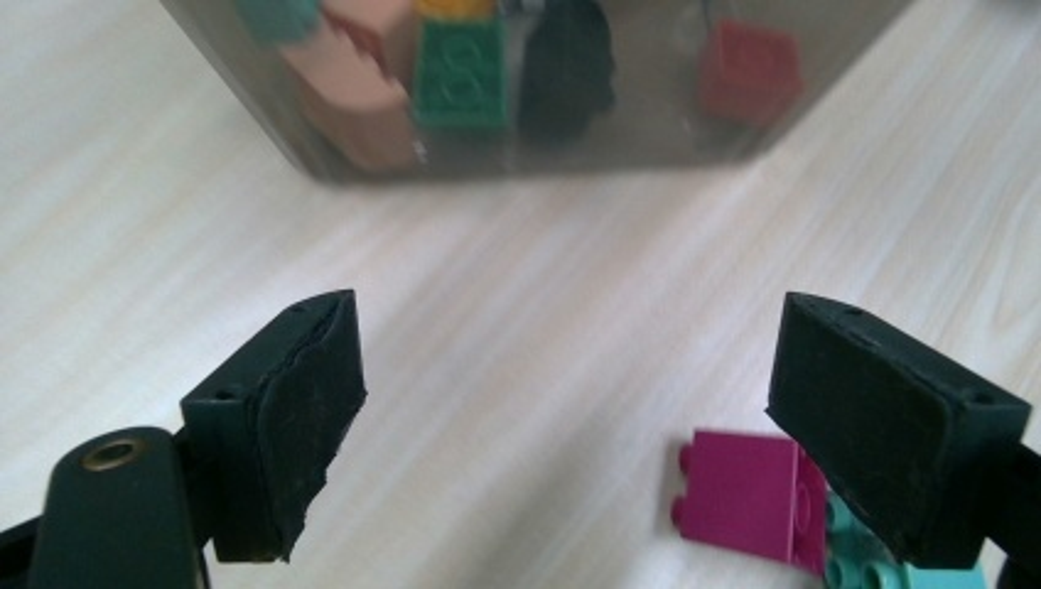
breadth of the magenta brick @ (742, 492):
41 millimetres
